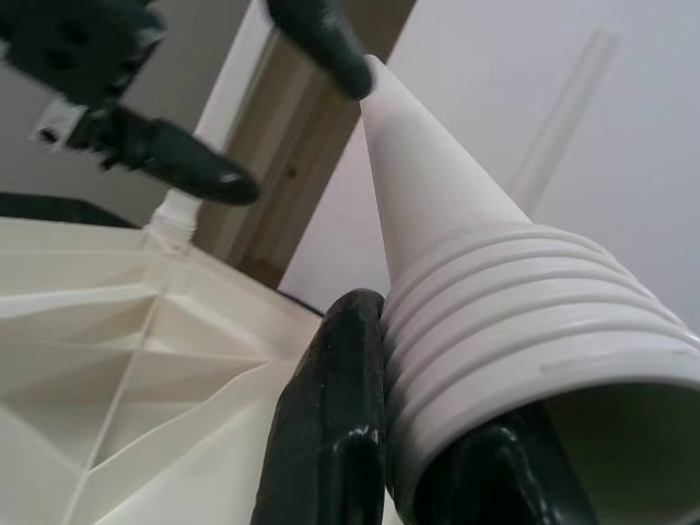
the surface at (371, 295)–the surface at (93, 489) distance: 145 millimeters
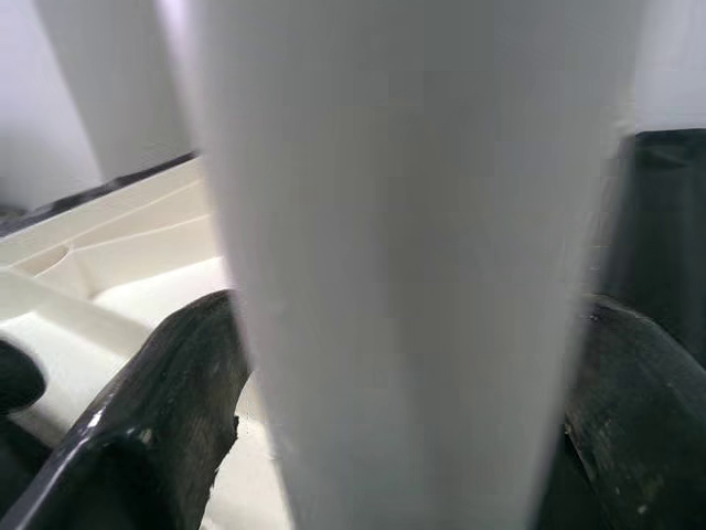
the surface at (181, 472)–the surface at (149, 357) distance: 17 millimeters
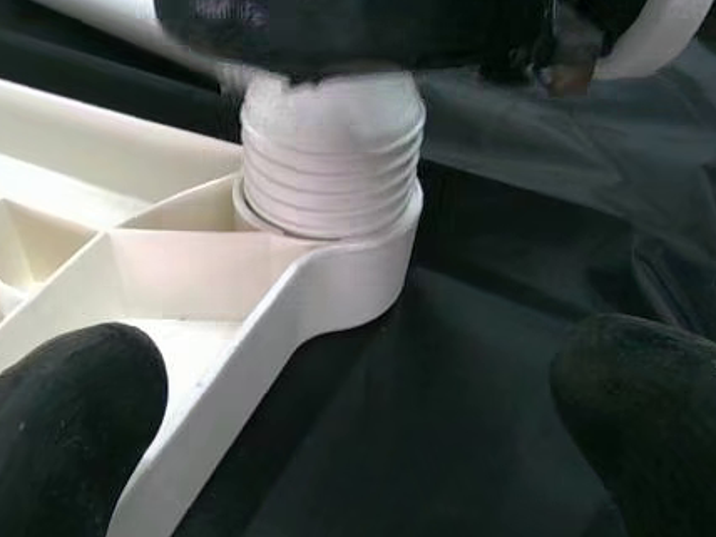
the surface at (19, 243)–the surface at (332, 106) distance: 103 millimeters
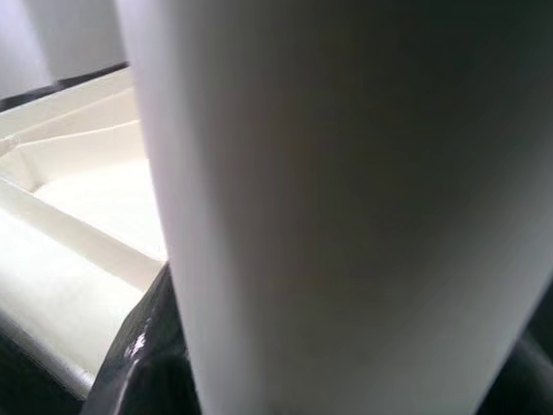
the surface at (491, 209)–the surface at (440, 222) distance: 8 millimeters
